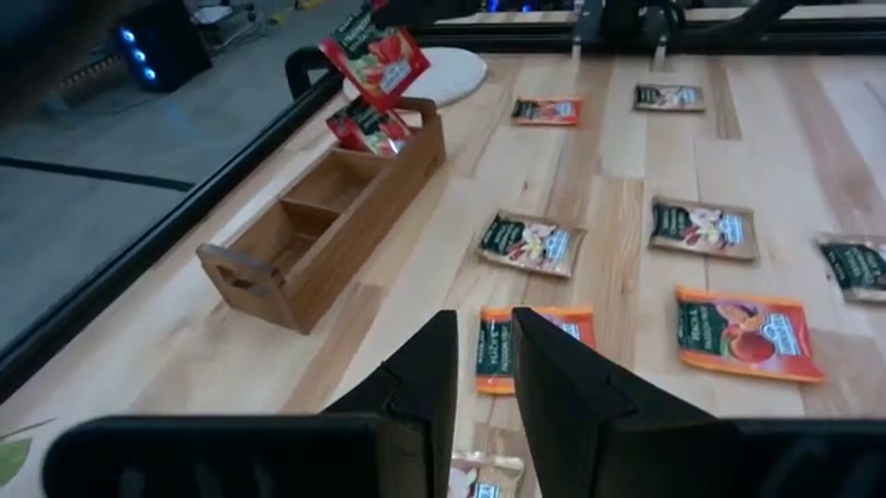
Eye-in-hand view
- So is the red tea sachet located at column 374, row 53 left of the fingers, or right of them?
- left
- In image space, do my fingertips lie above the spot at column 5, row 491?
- yes
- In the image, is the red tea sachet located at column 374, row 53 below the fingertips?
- no
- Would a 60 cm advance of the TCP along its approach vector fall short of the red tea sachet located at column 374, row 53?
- no
